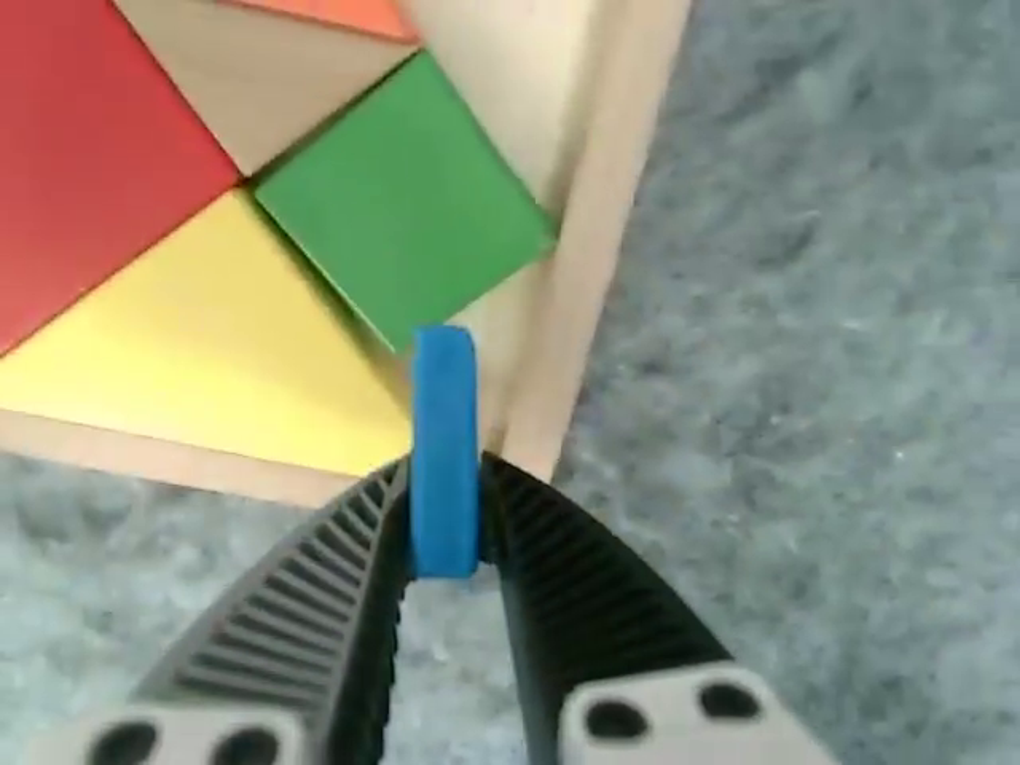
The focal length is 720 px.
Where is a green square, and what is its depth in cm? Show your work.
Position in the image: (402, 203)
Edge pixels: (337, 119), (479, 296)
Span in pixels = sqrt((479 - 337)**2 + (296 - 119)**2) = 227 px
Actual span ~ 3.6 cm
Depth = focal length * actual span / span in pixels = 720 * 3.6 / 227 = 11.4 cm
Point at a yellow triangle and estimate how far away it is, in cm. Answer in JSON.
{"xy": [211, 346], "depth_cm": 13.2}
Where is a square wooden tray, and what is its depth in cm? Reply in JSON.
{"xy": [576, 134], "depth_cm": 11.9}
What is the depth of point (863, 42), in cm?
11.6
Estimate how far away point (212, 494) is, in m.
0.154
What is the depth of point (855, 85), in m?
0.119
